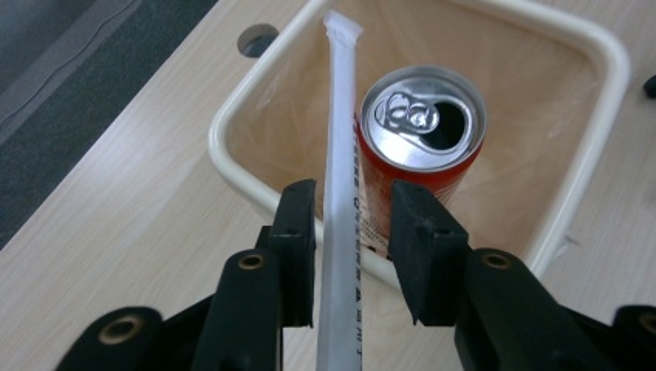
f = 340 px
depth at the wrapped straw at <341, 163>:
11.2cm
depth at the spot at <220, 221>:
30.7cm
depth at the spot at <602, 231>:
26.5cm
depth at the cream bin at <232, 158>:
15.8cm
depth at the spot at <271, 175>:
21.8cm
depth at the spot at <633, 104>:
29.7cm
